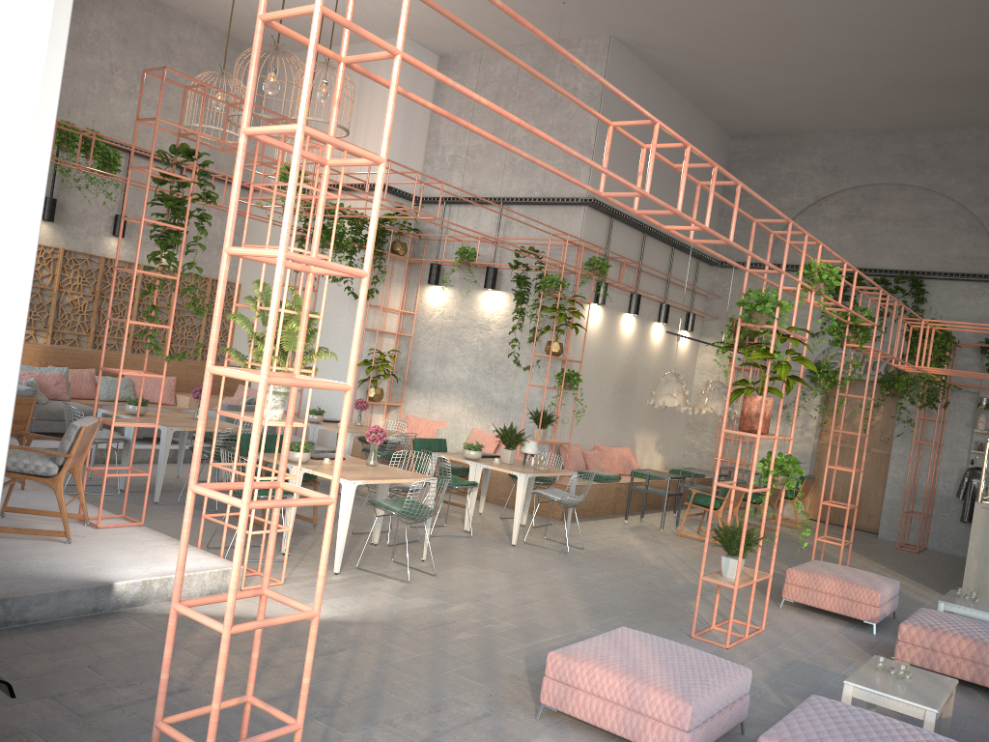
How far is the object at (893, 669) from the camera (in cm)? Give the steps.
Edge pixels: (877, 661), (911, 673)
Real size ≈ 23.2 cm
Size in the image = √((911 - 877)² + (673 - 661)²) = 36 px
Focal length ≈ 860 px
Depth = focal length · real size / size in the image = 860 · 23.2 / 36 = 554.2 cm
